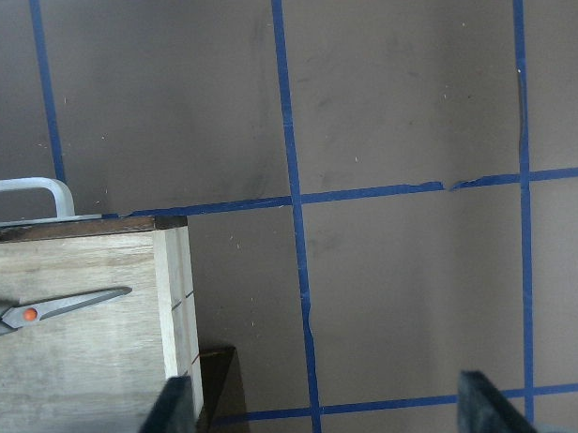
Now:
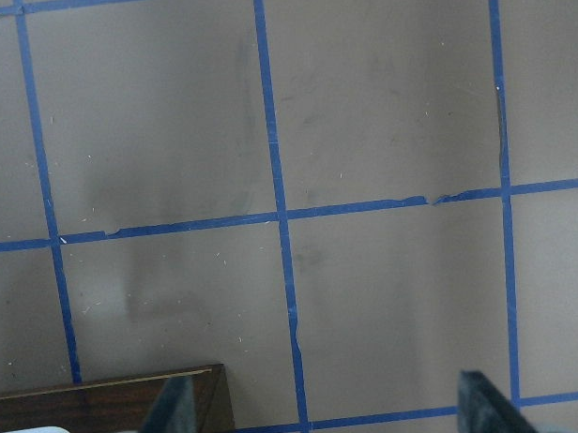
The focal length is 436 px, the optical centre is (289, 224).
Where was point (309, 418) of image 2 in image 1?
[320, 403]
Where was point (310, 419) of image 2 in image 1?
[321, 404]
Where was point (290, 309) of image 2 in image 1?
[303, 294]
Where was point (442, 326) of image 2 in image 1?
[456, 313]
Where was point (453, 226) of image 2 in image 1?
[470, 212]
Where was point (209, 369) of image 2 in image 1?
[221, 352]
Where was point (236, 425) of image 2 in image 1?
[248, 409]
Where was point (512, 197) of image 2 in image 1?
[531, 183]
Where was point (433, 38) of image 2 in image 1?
[453, 19]
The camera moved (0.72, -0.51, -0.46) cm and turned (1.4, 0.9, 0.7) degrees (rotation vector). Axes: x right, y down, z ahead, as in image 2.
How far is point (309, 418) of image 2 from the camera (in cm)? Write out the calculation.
Match in image 1: (320, 403)
Lens distortion: small
Without the rotation = (320, 403) rotated by (-1.4, -0.9, -0.7) degrees = (316, 415)
Shift in x = 316 - 309 = 7 px, too small to triangulate
Depth by eye: about 48.8 cm
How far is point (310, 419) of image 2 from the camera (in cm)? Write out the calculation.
Match in image 1: (321, 404)
Lens distortion: small
Without the rotation = (321, 404) rotated by (-1.4, -0.9, -0.7) degrees = (317, 416)
Shift in x = 317 - 310 = 7 px, too small to triangulate
Depth by eye: about 48.9 cm
